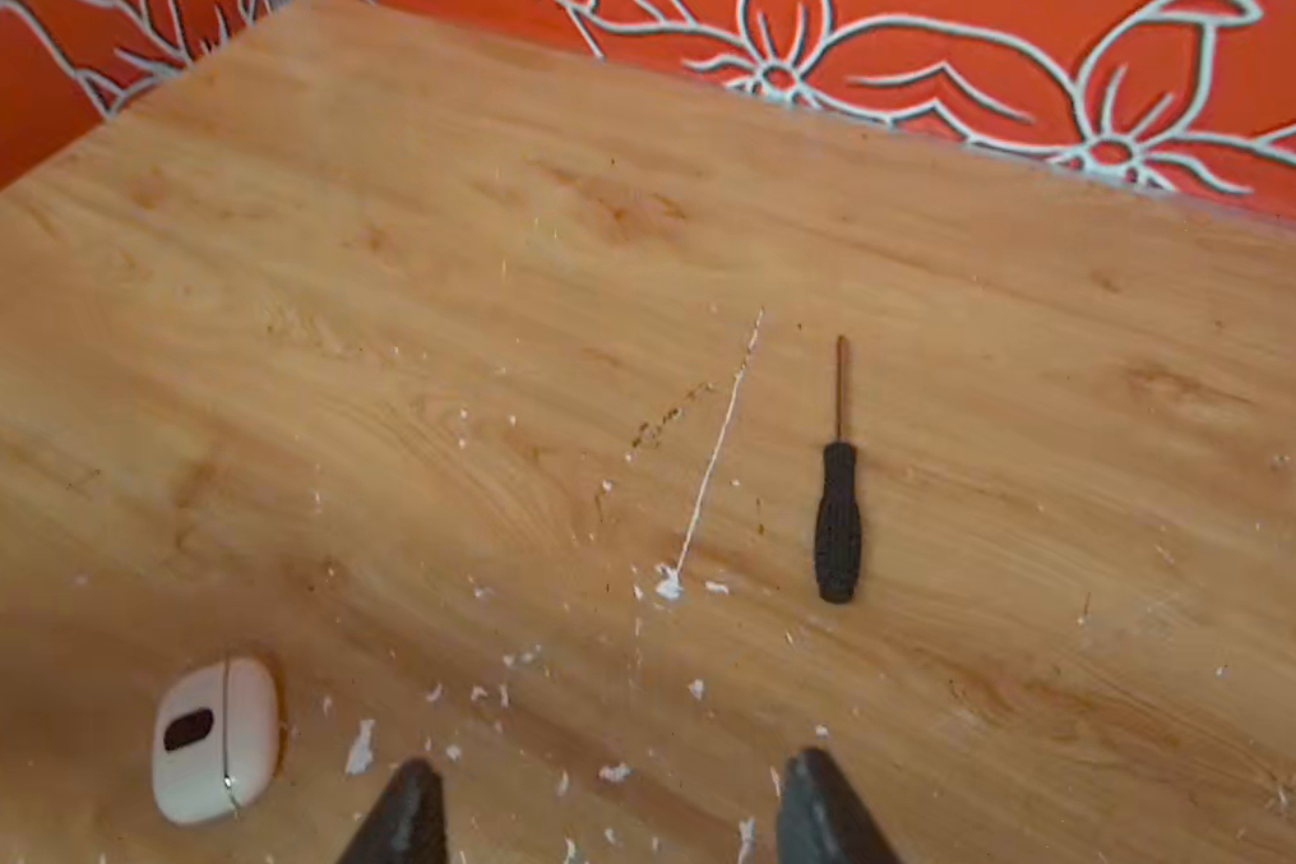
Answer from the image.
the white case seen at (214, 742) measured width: 4.7 cm
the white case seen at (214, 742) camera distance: 32.5 cm
